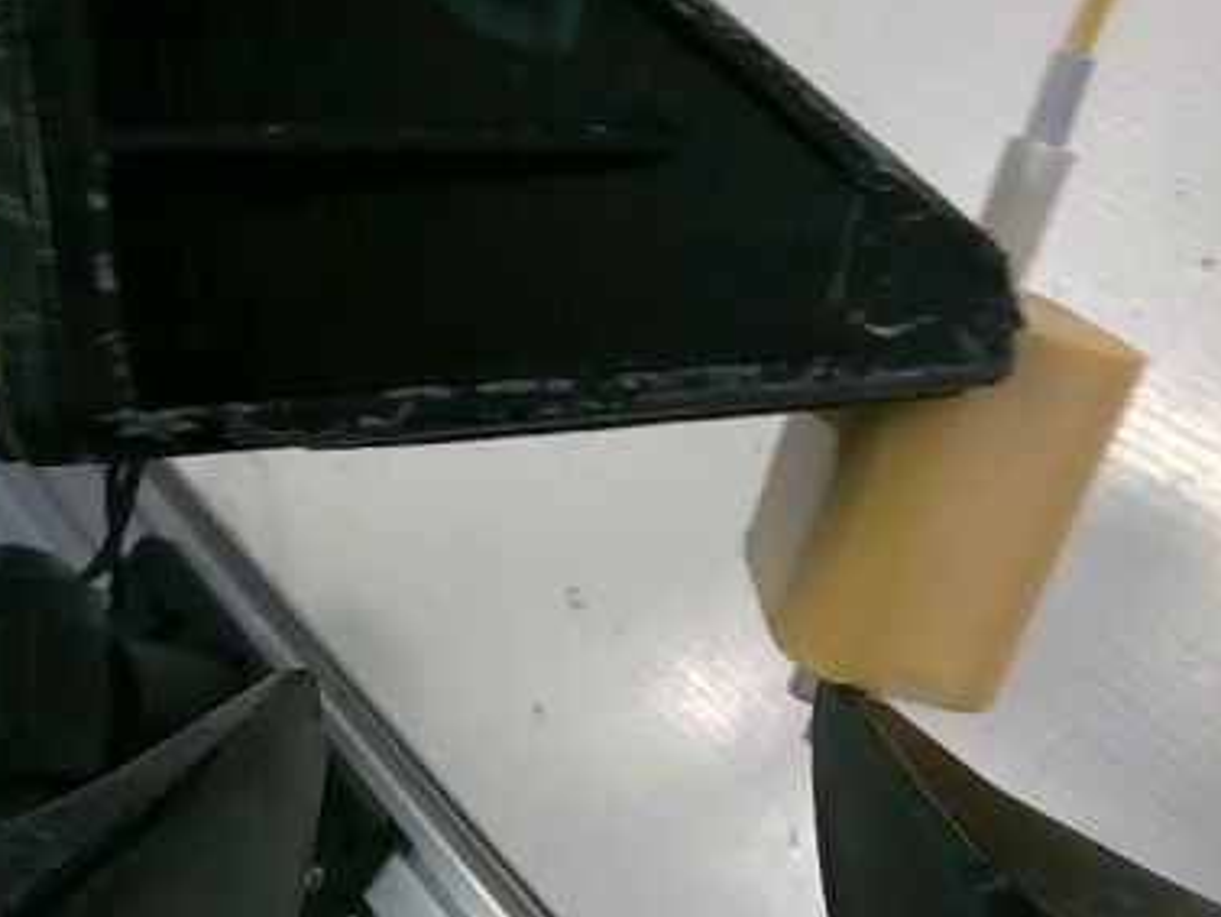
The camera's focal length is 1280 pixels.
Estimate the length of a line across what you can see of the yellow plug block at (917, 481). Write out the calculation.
Actual span ≈ 3.4 cm
Edge pixels: (791, 424), (1062, 547)
Span in pixels = √((1062 - 791)² + (547 - 424)²) = 298 px
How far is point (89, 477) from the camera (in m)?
0.610
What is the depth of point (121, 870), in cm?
9.2
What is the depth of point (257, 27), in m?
0.107
